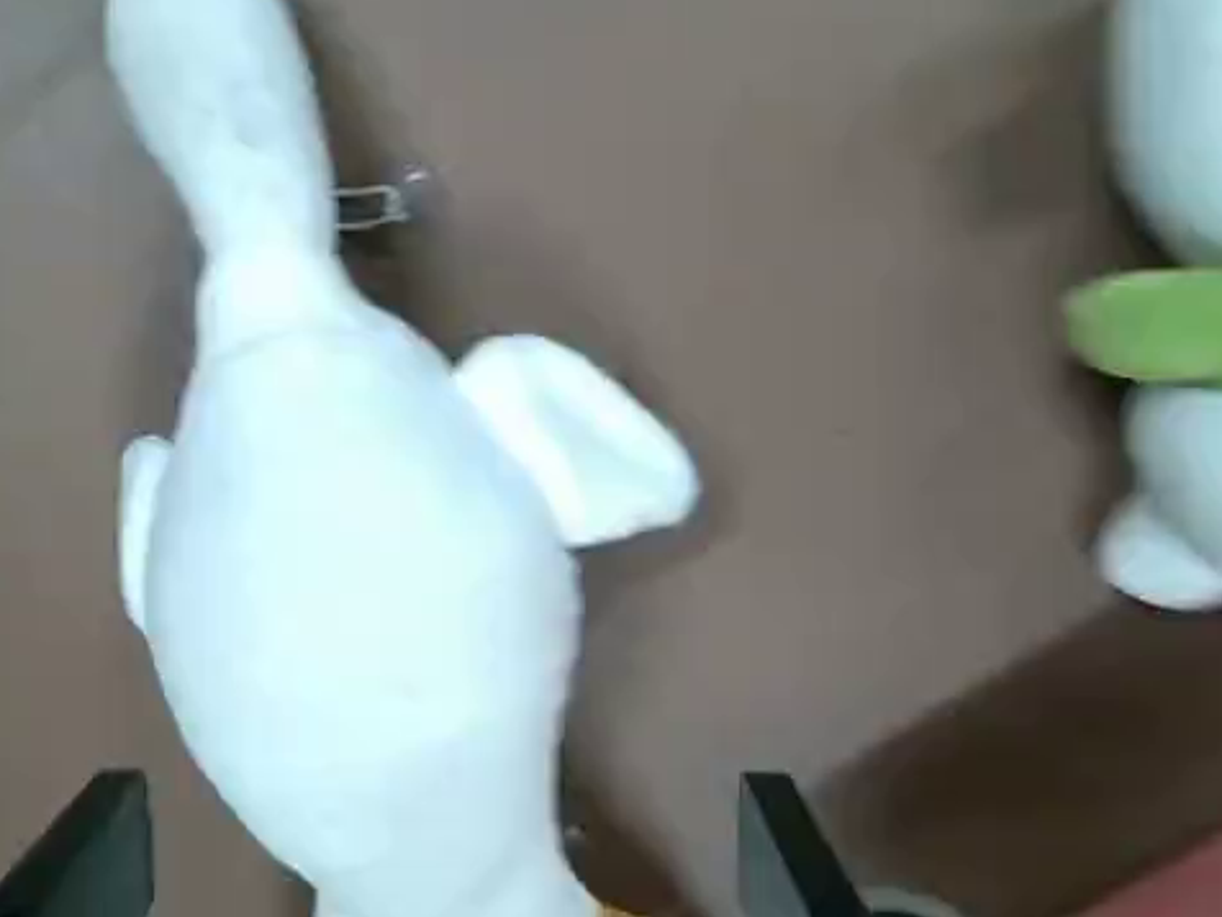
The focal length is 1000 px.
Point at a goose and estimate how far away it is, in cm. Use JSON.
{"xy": [352, 638], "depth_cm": 21.5}
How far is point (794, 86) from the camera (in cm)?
28.6
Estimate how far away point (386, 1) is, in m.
0.28
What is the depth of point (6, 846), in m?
0.31
